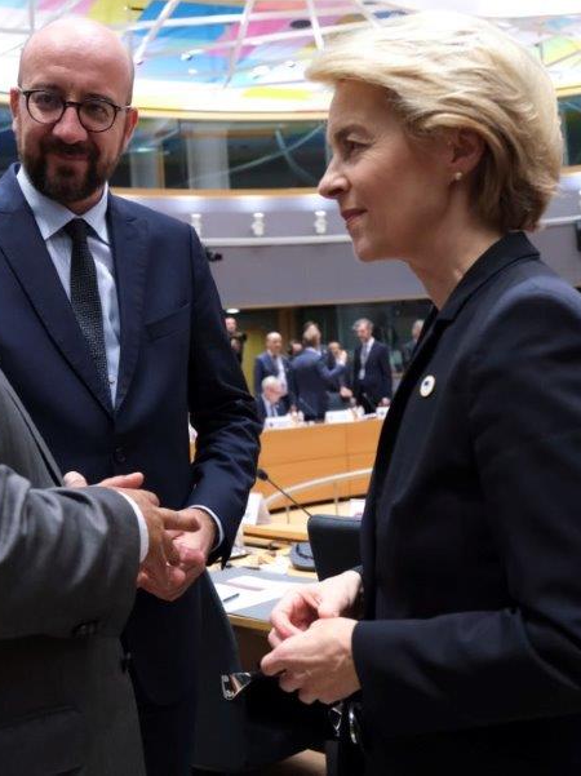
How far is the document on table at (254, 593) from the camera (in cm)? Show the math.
Edges: (221, 602), (292, 583)
Physical span ≈ 24.8 cm
Span in the image = sqrt((292 - 221)^2 + (602 - 583)^2) = 73 px
Focal length ≈ 1000 px
Depth = focal length * physical span / span in the image = 1000 * 24.8 / 73 = 339.7 cm
